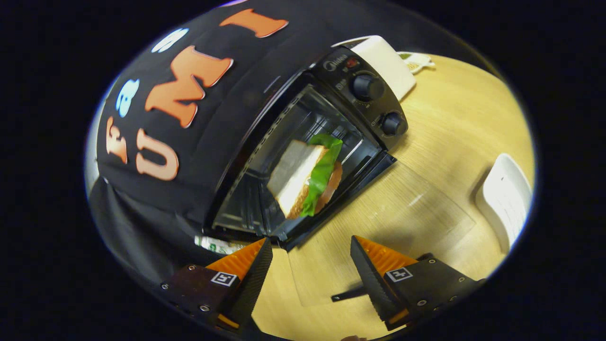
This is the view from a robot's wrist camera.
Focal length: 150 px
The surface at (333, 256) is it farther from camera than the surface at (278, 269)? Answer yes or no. no
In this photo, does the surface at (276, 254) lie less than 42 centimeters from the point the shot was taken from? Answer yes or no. yes
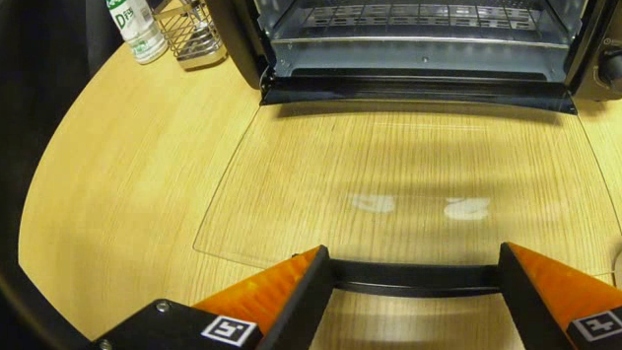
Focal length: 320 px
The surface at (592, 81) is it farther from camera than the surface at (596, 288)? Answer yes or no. yes
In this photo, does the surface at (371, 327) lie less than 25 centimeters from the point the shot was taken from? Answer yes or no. yes
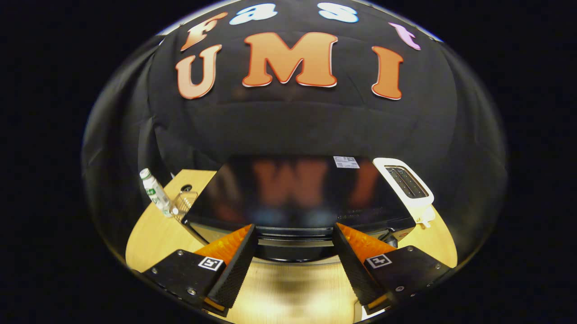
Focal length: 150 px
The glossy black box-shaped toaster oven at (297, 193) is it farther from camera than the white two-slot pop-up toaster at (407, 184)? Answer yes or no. no
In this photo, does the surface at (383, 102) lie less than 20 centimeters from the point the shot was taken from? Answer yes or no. no
